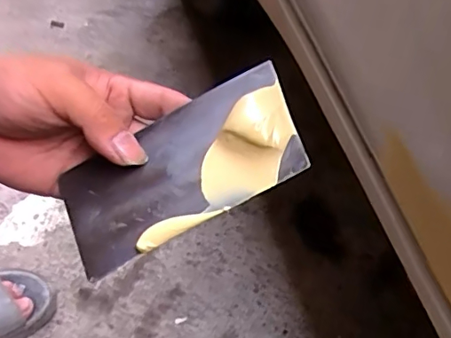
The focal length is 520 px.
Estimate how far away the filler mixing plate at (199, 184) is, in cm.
28.3
